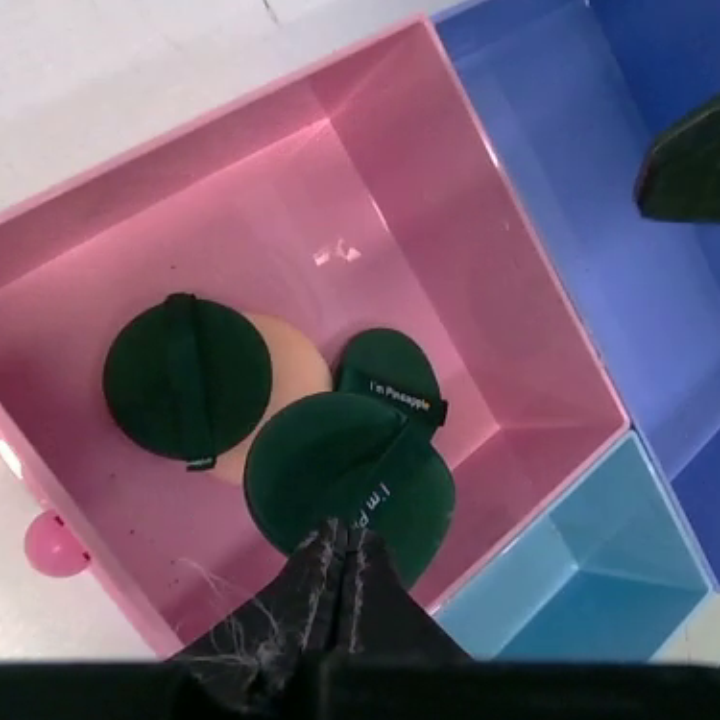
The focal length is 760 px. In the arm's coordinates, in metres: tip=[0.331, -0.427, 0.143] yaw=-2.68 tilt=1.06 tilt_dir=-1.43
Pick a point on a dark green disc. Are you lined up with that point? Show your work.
Dark green disc: at (350, 477)
Going straight down, the gripper lands at: (184, 537)
Error right in the picture ~ 0.004 m
Error up in the picture ~ 0.014 m
Picture right, in the arm's axes = (cos(yaw), sin(yaw)) = (cos(-2.68), sin(-2.68)) = (-0.895, -0.445)
Picture up, in the arm's axes = (-sin(yaw), cos(yaw)) = (0.445, -0.895)
Move = error right * picture right + error up * picture up = 0.004 * (-0.895, -0.445) + 0.014 * (0.445, -0.895) = (0.003, -0.014) m
Goal = tip + move = (0.331, -0.427) + (0.003, -0.014) = (0.334, -0.441) m
Length of the move = sqrt(0.003**2 + (-0.014)**2) = 0.014 m
Lined up (within 0.02 m)? 0.014 < 0.02, so yes
